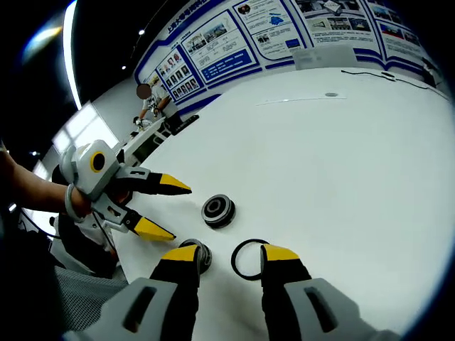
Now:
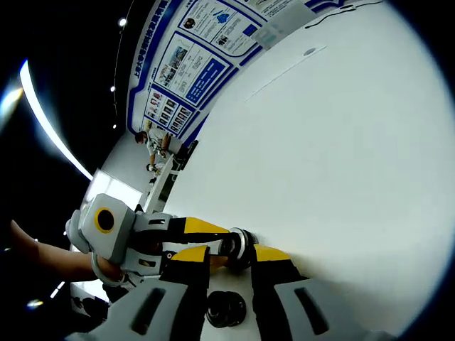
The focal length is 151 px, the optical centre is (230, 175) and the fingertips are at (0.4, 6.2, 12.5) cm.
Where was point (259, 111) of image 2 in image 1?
[266, 120]
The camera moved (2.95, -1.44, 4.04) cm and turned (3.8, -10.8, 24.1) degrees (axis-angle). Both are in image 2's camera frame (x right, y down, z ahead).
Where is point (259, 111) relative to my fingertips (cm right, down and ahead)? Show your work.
Match in image 1: (266, 120)
Lens distortion: too large to triangulate
Depth: about 28.9 cm
Right of the camera: about 6.1 cm
Down from the camera: about -13.2 cm
From the fingertips = (right, down, depth) - fingertips = (6.1, -13.2, 28.9) - (0.4, 6.2, 12.5) = (5.7, -19.4, 16.4) cm
If I closed now, would that point be between the fingertips? no
